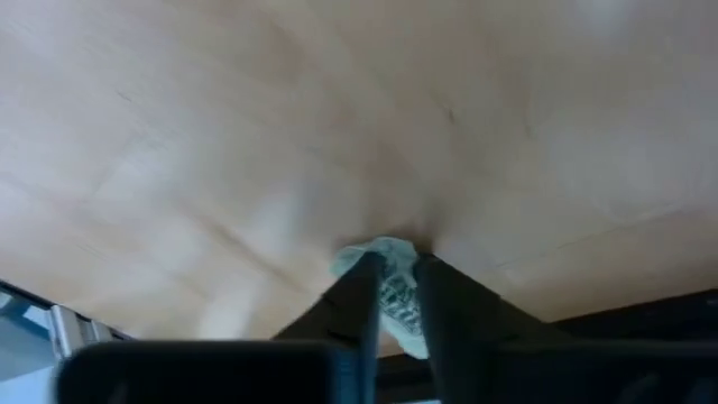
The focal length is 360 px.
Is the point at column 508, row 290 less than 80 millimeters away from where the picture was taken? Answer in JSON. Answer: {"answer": false}
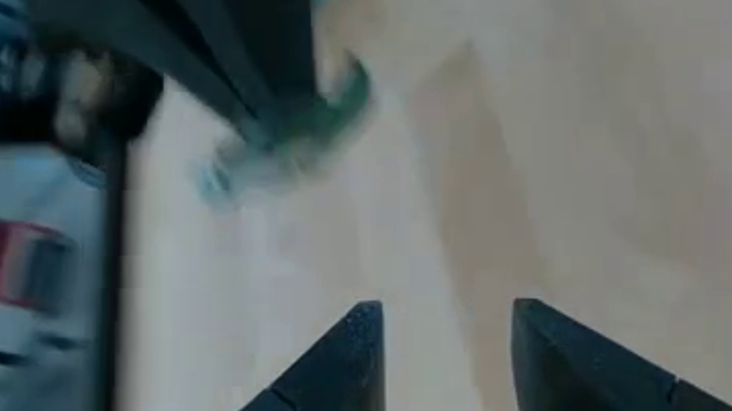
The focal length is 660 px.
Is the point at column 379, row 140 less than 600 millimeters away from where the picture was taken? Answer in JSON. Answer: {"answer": true}
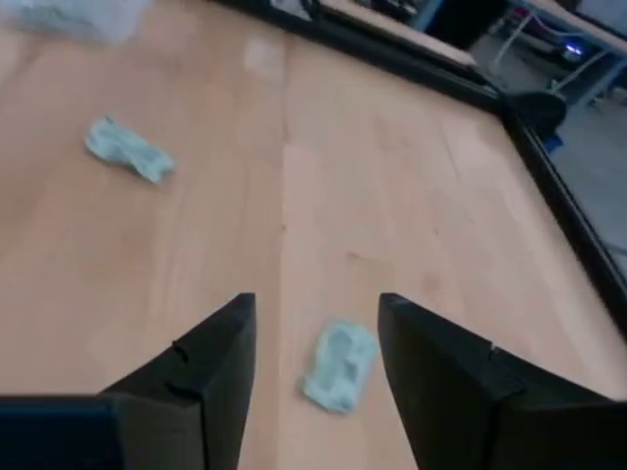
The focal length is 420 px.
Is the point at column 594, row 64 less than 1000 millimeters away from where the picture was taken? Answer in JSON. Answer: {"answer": false}
